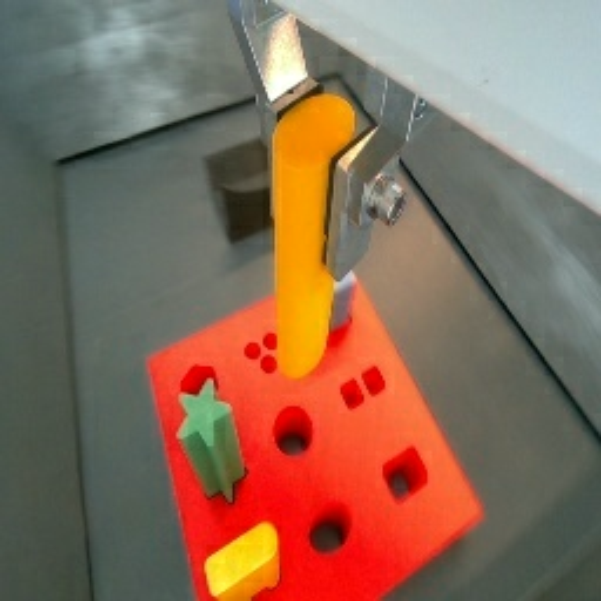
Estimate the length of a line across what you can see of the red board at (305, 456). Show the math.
Actual size ≈ 22.8 cm
Endpoints: (181, 519), (420, 399)
Size in pixels = √((420 − 181)² + (519 − 399)²) = 267 px
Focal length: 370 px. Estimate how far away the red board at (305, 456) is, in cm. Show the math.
Distance = focal length × actual size ÷ size in pixels = 370 × 22.8 ÷ 267 = 31.6 cm
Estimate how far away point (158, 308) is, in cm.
45.2
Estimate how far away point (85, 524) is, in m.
0.34
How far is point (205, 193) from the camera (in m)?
0.55
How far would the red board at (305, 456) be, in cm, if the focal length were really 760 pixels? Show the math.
Distance = focal length × actual size ÷ size in pixels = 760 × 22.8 ÷ 267 = 64.9 cm
